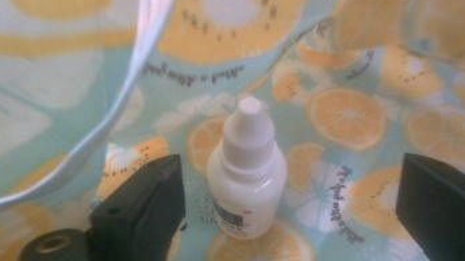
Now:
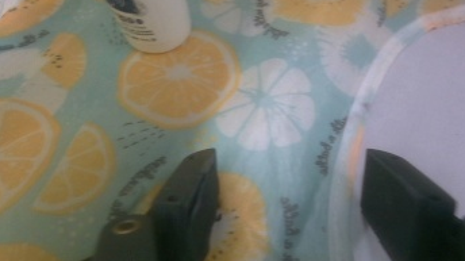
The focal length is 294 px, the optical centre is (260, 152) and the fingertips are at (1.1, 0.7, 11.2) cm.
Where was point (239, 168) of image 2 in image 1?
out of view
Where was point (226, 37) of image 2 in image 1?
[304, 230]
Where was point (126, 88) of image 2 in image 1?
out of view
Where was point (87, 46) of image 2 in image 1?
[183, 227]
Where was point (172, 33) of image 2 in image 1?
[259, 228]
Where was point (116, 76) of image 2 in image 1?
[204, 257]
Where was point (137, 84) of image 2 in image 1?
out of view
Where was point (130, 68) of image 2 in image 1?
[217, 251]
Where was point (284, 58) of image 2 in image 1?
out of view
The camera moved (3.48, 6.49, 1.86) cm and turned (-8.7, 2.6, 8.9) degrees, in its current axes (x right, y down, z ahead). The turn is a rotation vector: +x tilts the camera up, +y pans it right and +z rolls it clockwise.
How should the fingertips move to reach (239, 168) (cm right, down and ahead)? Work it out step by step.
Match in image 1: out of view, so can't triangulate
Estimated depth: about 10.4 cm
Right of the camera = (x - centre x) * depth / focal length = (239 - 260) * 10.4 / 294 = -0.7 cm
Down from the camera = (y - centre y) * depth / focal length = (168 - 152) * 10.4 / 294 = 0.6 cm
From the fingertips = (right, down, depth) - fingertips = (-0.7, 0.6, 10.4) - (1.1, 0.7, 11.2) = (-1.8, -0.1, -0.8) cm
Would closing now pinch that exact spot? yes
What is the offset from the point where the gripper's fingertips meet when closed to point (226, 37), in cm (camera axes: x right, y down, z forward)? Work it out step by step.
Match in image 1: (304, 230)
Lens distortion: small
Without the rotation = (304, 230) rotated by (8.7, -2.6, -8.9) degrees = (297, 177)
Disparity in y = 177 - 37 = 140 px
Pixels from centre = 177 - 152 = 25 px
Depth = (focal length * move down - pixels from centre * move ahead) / disparity = (294 * 6.49 - 25 * 1.86) / 140 = (1908.06 - 46.5) / 140 = 1861.56 / 140 = 13.3 cm
Right of the camera = (x - centre x) * depth / focal length = (226 - 260) * 13.3 / 294 = -1.5 cm
Down from the camera = (y - centre y) * depth / focal length = (37 - 152) * 13.3 / 294 = -5.2 cm
From the fingertips = (right, down, depth) - fingertips = (-1.5, -5.2, 13.3) - (1.1, 0.7, 11.2) = (-2.6, -5.9, 2.1) cm
Would closing now pinch that exact spot? no
